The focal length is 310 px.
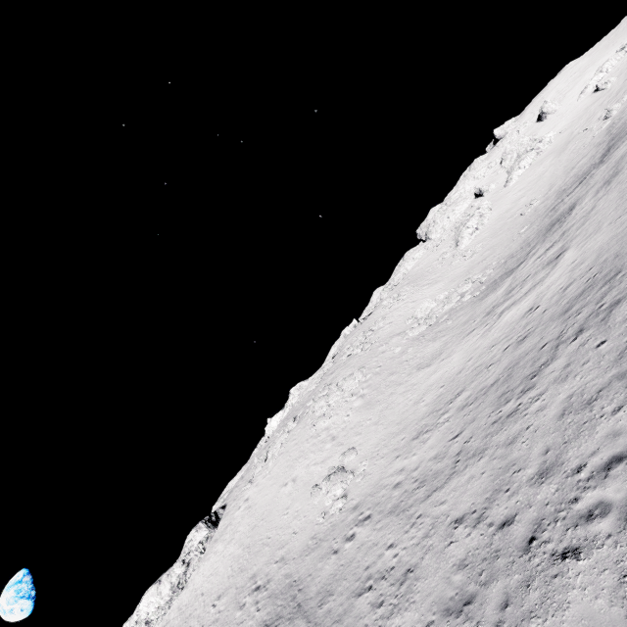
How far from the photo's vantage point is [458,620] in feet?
24.6

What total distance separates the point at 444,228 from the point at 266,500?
57926 mm

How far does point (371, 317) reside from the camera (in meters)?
49.8

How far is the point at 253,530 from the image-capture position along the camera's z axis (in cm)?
2520

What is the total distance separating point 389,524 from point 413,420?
7.21 metres

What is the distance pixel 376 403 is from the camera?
25.7 metres

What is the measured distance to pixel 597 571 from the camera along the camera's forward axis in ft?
19.0

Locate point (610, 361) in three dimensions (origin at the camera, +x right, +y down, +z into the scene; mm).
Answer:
(9003, 1468, 9492)

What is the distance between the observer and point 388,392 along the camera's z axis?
25.6m

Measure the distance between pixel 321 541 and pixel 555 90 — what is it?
84957 mm

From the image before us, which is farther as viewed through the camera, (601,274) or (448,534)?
(601,274)

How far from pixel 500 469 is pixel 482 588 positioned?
365 centimetres

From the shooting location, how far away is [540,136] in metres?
54.8

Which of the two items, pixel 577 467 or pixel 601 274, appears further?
pixel 601 274

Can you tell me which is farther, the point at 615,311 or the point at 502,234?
the point at 502,234

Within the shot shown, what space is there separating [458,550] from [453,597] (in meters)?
1.28

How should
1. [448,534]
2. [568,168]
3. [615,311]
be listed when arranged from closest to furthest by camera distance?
[448,534], [615,311], [568,168]

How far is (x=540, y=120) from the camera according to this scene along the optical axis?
59094 mm

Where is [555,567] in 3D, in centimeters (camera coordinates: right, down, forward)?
(501, 525, 647)

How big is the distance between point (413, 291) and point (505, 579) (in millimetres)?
41339

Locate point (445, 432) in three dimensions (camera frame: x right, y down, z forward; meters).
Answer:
(6.46, 5.83, 15.36)

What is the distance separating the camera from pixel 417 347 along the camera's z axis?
92.9 ft

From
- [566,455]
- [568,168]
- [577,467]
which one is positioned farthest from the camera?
[568,168]
